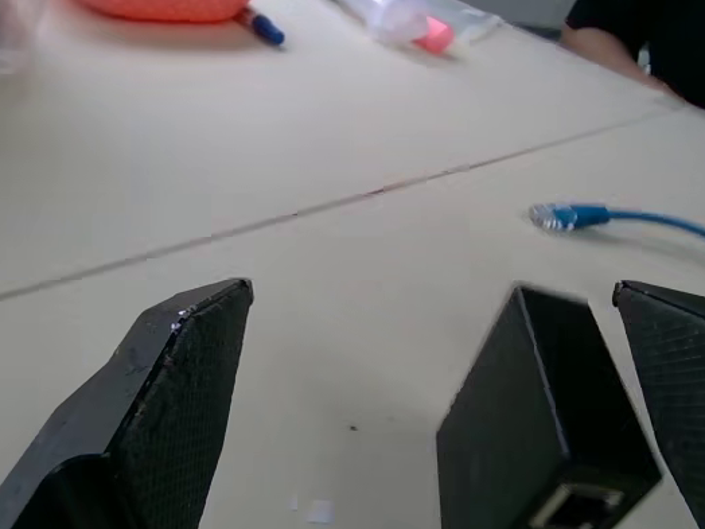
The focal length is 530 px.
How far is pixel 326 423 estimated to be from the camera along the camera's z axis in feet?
0.424

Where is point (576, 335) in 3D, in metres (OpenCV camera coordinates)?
(0.041, 0.013, 0.095)

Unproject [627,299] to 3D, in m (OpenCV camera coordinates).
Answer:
(0.052, 0.007, 0.098)

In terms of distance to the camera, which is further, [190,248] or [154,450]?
[190,248]

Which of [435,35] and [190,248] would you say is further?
[435,35]

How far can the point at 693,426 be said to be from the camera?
0.241ft

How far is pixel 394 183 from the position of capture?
0.770 feet

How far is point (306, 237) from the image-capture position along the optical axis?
0.191 meters

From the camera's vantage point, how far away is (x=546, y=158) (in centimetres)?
29.8

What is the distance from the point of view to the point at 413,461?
0.129m

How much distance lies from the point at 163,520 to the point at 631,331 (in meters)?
0.083

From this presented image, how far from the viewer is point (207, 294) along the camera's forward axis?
0.282 ft

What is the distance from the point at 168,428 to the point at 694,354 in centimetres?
7.3

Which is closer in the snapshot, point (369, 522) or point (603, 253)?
point (369, 522)

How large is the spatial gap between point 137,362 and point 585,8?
2.745 feet

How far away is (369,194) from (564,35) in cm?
68.1

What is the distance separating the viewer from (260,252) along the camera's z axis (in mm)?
179

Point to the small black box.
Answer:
(533, 440)
